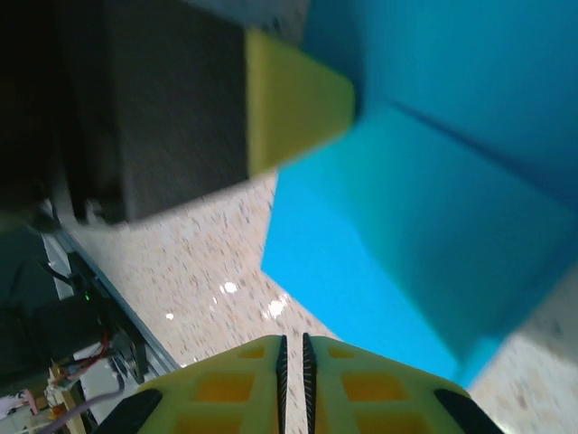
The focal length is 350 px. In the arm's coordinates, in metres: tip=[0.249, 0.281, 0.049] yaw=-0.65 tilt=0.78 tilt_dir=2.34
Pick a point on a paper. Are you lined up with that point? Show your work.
Paper: pixel (424, 244)
Going straight down, the gripper lands at: (381, 290)
Error right in the image ~ 0.014 m
Error up in the image ~ 0.022 m
Image right, in the arm's axes = (cos(yaw), sin(yaw)) = (cos(-0.65), sin(-0.65)) = (0.796, -0.605)
Image up, in the arm's axes = (-sin(yaw), cos(yaw)) = (0.605, 0.796)
Move = error right * image right + error up * image up = 0.014 * (0.796, -0.605) + 0.022 * (0.605, 0.796) = (0.024, 0.009) m
Target = tip + move = (0.249, 0.281) + (0.024, 0.009) = (0.273, 0.290) m
Distance to move = sqrt(0.024**2 + 0.009**2) = 0.026 m
Lined up (within 0.02 m)? 0.026 >= 0.02, so no
